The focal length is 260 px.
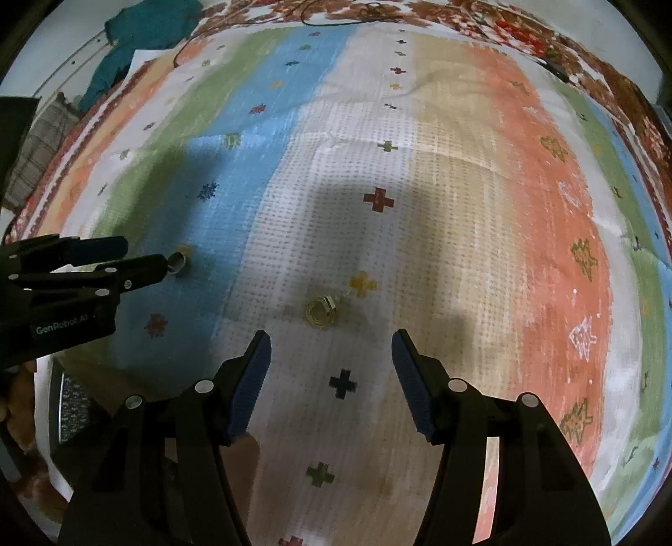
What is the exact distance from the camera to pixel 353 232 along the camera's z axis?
0.530 ft

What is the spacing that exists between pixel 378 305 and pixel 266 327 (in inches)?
2.64

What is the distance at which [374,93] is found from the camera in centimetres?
21.6

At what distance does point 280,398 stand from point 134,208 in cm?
22.4

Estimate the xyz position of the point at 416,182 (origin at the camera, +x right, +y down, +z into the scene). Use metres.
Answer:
(0.058, -0.066, 0.171)

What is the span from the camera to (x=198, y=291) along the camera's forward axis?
162 millimetres

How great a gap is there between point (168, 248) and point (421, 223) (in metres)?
0.192

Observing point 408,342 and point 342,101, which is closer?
point 408,342

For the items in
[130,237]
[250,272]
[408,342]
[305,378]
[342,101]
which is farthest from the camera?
[342,101]

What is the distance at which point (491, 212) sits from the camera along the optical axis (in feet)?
0.526

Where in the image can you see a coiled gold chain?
(320,312)

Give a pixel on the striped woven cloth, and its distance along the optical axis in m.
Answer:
(462, 209), 0.162 m

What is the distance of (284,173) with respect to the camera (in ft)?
0.604

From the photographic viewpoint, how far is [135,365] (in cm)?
14.5

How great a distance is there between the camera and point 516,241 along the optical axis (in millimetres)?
153

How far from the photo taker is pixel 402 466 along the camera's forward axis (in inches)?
4.40

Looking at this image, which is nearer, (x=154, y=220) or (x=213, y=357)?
(x=213, y=357)

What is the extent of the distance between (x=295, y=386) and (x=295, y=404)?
0.011 meters

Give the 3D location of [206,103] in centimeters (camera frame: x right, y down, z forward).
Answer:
(-16.5, -21.8, 24.5)
